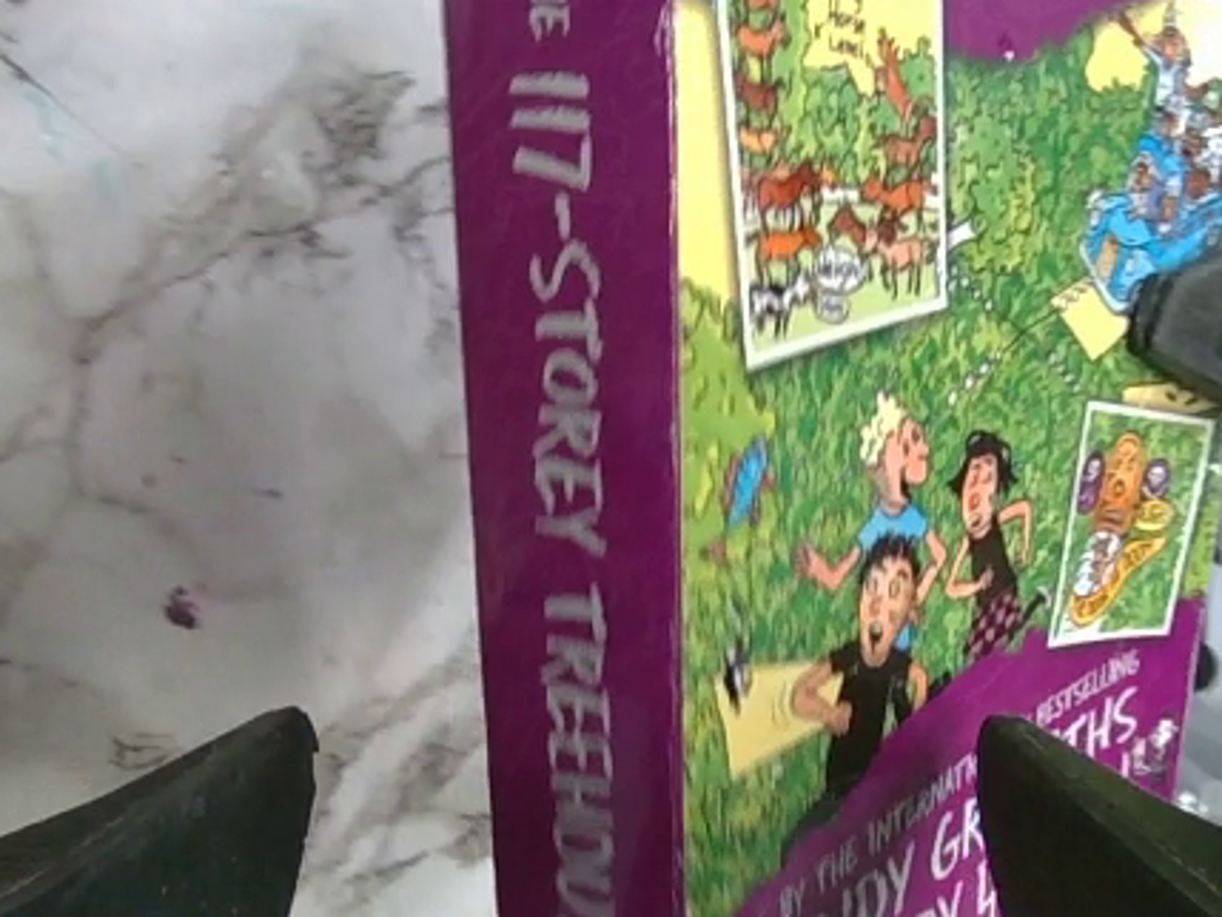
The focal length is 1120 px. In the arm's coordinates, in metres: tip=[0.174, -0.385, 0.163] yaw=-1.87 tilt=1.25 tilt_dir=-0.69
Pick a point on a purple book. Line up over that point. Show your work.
Purple book: at (827, 177)
Where the gripper would land: (642, 738)
Gap right in the picture ~ -0.021 m (measured in the arm's xy plane; from this camera angle, the point appears right of the landing spot)
Gap up in the picture ~ 0.054 m
Picture right, in the arm's axes = (cos(yaw), sin(yaw)) = (cos(-1.87), sin(-1.87)) = (-0.295, -0.956)
Picture up, in the arm's axes = (-sin(yaw), cos(yaw)) = (0.956, -0.295)
Move = gap right * picture right + gap up * picture up = -0.021 * (-0.295, -0.956) + 0.054 * (0.956, -0.295) = (0.058, 0.004) m
New position = tip + move = (0.174, -0.385) + (0.058, 0.004) = (0.232, -0.381) m
Length of the move = sqrt(0.058**2 + 0.004**2) = 0.058 m
Lined up before moving (within 0.02 m)? 0.058 >= 0.02, so no
